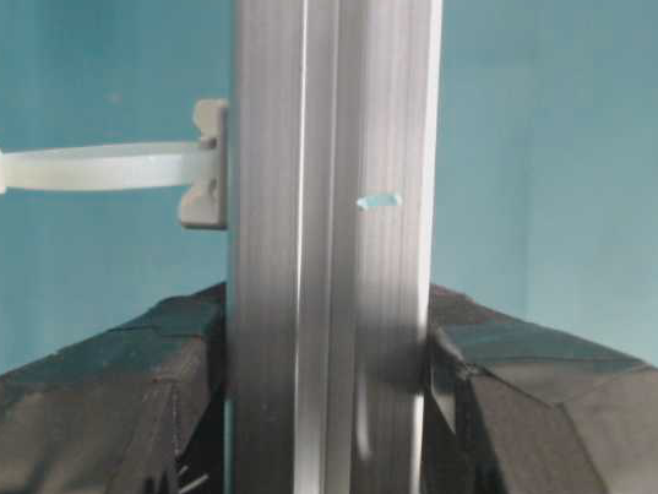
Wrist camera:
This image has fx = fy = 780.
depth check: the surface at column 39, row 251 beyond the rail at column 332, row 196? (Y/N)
Y

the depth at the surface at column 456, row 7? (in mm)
around 467 mm

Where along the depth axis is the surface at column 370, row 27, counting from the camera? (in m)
around 0.109 m

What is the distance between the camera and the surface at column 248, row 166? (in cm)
around 11.3 cm

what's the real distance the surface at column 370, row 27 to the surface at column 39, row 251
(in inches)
around 16.0 in

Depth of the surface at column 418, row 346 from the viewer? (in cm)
around 11.6 cm

